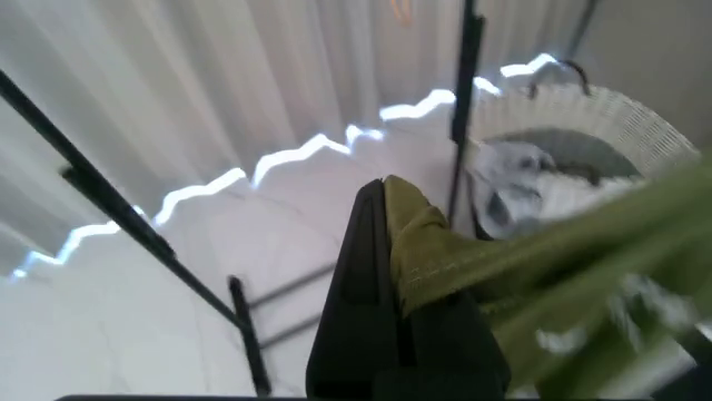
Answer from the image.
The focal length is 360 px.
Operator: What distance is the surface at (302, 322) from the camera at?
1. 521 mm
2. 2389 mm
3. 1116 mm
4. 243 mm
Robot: 3
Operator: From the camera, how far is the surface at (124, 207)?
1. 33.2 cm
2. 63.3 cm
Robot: 2
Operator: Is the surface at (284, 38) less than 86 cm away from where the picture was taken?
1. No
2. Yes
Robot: 1
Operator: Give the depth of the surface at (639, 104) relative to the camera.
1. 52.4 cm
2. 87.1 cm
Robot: 2
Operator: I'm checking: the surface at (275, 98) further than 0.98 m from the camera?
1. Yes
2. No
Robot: 1
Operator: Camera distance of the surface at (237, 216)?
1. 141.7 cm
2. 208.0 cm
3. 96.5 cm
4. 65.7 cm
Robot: 1
